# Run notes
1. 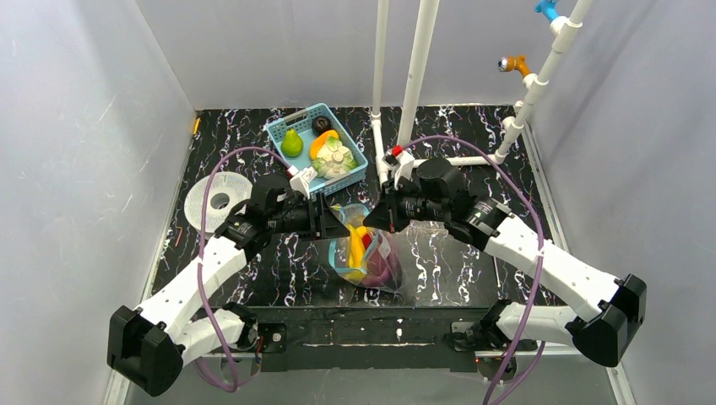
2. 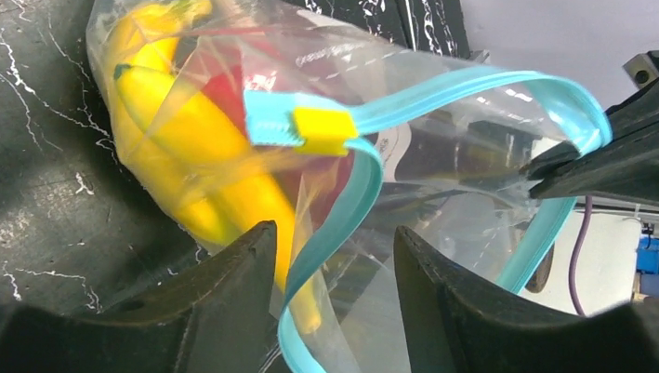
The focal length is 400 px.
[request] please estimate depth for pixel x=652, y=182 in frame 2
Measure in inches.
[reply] 6.0
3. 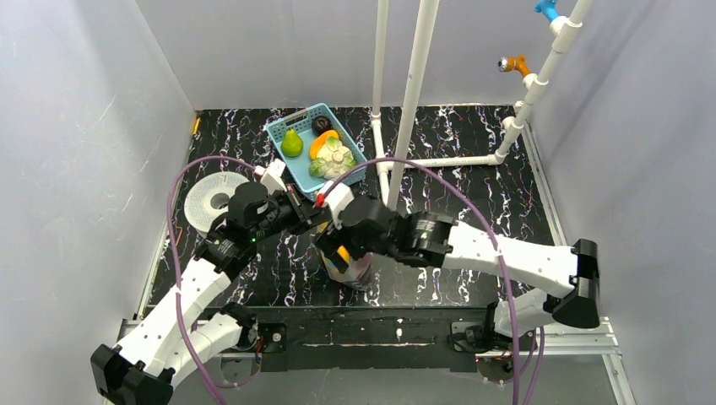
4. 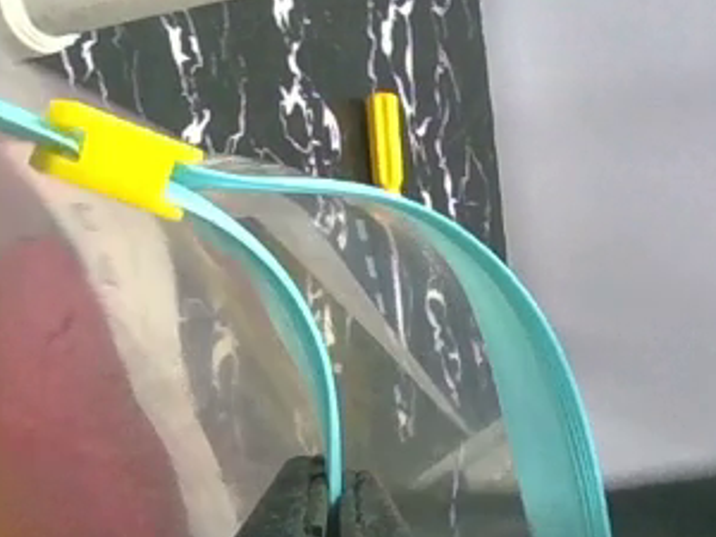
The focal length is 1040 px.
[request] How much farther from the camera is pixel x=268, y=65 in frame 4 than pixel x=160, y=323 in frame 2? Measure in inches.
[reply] 18.9
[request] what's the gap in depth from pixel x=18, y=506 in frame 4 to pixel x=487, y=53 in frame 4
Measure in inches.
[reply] 24.9
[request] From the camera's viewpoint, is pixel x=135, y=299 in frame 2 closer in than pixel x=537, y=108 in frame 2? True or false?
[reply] True
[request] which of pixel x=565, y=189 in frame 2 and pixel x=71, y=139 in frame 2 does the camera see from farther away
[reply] pixel x=71, y=139 in frame 2
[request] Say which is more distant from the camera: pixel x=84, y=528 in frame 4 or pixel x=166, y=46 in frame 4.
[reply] pixel x=166, y=46 in frame 4
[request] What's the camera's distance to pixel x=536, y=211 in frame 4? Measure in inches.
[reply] 32.5
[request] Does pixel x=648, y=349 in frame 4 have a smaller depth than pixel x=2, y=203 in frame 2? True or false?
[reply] False
